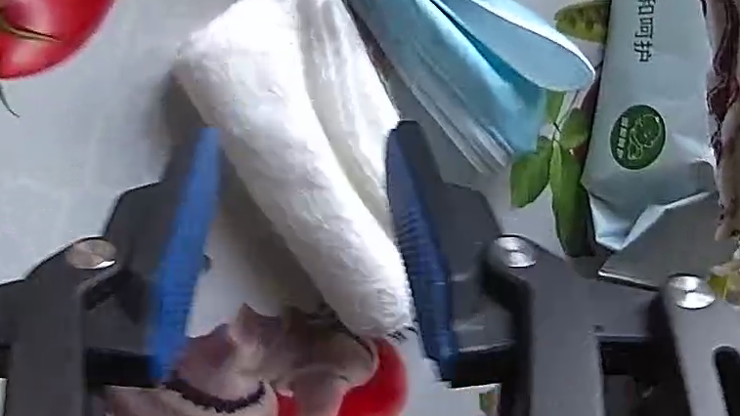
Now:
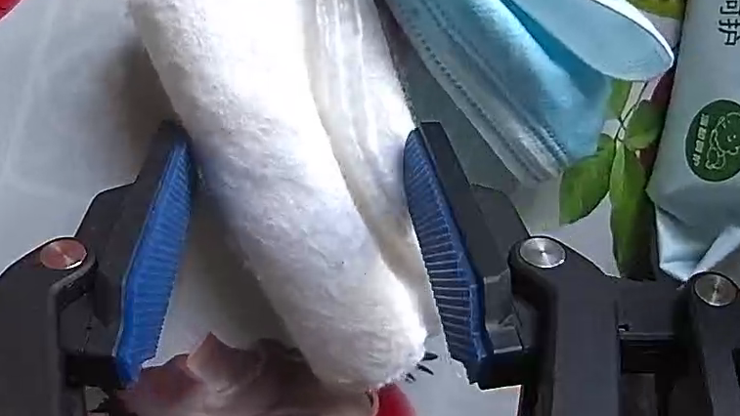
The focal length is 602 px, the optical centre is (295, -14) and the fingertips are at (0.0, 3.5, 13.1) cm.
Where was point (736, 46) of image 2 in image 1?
[649, 62]
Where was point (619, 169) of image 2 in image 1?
[557, 163]
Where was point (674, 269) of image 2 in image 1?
[608, 242]
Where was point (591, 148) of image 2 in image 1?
[533, 146]
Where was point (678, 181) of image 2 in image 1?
[606, 170]
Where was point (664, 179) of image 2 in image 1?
[594, 169]
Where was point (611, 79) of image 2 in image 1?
[547, 91]
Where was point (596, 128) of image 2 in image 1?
[536, 130]
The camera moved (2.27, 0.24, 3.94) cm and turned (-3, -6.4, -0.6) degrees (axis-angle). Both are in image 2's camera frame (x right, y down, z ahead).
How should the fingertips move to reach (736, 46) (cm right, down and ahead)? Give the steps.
Match in image 1: (649, 62)
Lens distortion: too large to triangulate
Depth by eye ≈ 14.4 cm
Right of the camera ≈ 13.2 cm
Down from the camera ≈ 1.8 cm
Offset = (right, down, depth) - fingertips = (13.2, 1.8, 14.4) - (0.0, 3.5, 13.1) = (13.2, -1.7, 1.3) cm
Between the fingers? no
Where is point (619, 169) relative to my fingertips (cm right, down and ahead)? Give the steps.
Match in image 1: (557, 163)
Lens distortion: significant, but it mostly cancels in the depth
With the camera's turn undone = (557, 163) rotated by (3, 6.4, 0.6) degrees = (635, 141)
Disparity in y = 141 - 169 = -28 px
Pixels from centre = 141 - (-14) = 155 px
Depth = (focal length × move down - pixels from centre × move ahead) / disparity = (602 × 0.24 - 155 × 3.94) / (-28) = (144.48 - 610.7) / (-28) = -466.22 / (-28) = 16.7 cm
Right of the camera ≈ 10.4 cm
Down from the camera ≈ 5.9 cm
Offset = (right, down, depth) - fingertips = (10.4, 5.9, 16.7) - (0.0, 3.5, 13.1) = (10.4, 2.4, 3.6) cm
Between the fingers? no
